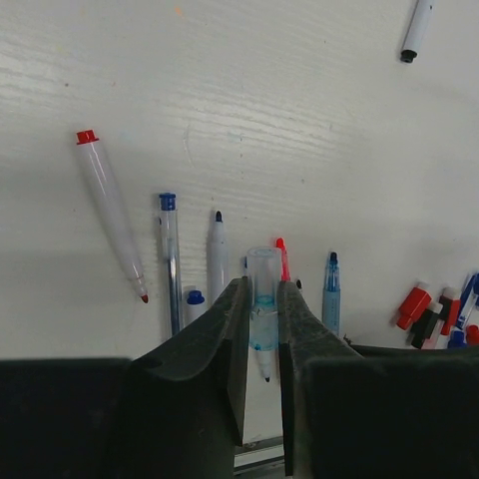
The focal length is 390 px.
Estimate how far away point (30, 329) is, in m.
0.18
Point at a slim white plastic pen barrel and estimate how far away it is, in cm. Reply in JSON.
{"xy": [94, 162], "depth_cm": 17.6}
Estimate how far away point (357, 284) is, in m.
0.28
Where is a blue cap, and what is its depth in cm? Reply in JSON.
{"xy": [168, 199], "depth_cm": 19.3}
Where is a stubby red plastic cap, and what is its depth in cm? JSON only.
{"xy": [85, 137], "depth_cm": 17.1}
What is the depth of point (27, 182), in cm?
16.7
